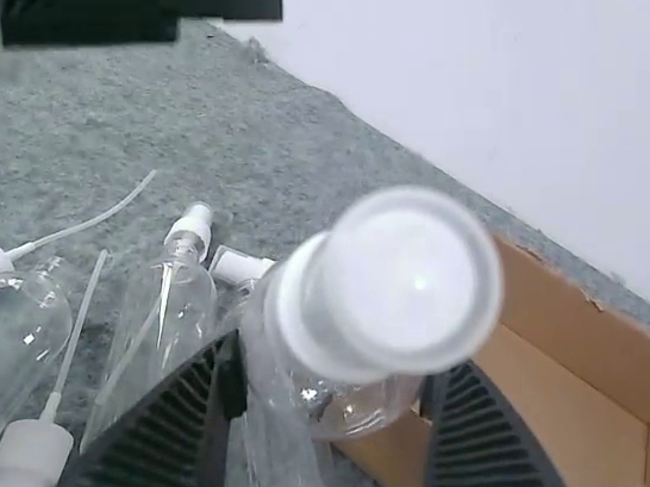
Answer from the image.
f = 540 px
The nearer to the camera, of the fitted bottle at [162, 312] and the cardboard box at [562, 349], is the fitted bottle.
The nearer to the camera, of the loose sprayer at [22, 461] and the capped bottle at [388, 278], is the capped bottle.
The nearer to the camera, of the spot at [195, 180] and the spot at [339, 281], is the spot at [339, 281].
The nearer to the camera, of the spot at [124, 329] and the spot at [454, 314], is the spot at [454, 314].
